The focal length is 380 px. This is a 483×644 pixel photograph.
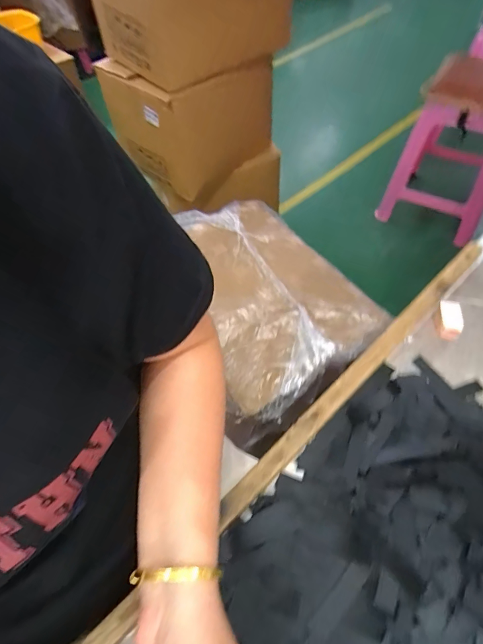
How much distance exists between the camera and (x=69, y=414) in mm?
226

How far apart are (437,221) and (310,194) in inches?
23.16

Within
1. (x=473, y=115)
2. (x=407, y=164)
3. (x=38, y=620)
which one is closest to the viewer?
(x=38, y=620)

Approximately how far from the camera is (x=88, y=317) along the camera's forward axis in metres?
0.211

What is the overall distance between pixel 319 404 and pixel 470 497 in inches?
5.61

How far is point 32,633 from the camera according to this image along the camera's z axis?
0.293 meters

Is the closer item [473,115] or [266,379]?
[266,379]

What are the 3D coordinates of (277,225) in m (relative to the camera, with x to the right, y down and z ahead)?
(0.084, -0.227, 0.879)

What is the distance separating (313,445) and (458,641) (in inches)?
6.79

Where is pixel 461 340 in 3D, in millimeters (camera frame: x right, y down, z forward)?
(258, 21, 442)

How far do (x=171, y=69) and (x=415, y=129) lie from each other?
0.864 meters

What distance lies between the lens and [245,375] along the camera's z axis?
64.0cm

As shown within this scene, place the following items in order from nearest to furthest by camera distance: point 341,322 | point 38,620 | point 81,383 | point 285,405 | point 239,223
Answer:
point 81,383, point 38,620, point 285,405, point 341,322, point 239,223

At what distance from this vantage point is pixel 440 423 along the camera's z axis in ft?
1.236

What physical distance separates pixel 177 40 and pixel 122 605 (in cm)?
106.3

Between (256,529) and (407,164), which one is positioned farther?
(407,164)

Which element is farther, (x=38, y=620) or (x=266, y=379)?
(x=266, y=379)

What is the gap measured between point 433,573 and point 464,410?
179 mm

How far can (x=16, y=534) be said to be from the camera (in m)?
0.221

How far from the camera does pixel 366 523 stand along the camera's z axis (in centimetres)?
31.8

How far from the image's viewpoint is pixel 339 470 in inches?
13.96

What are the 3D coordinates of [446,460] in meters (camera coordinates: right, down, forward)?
(0.182, 0.123, 0.335)

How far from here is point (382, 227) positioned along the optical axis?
1.537 m
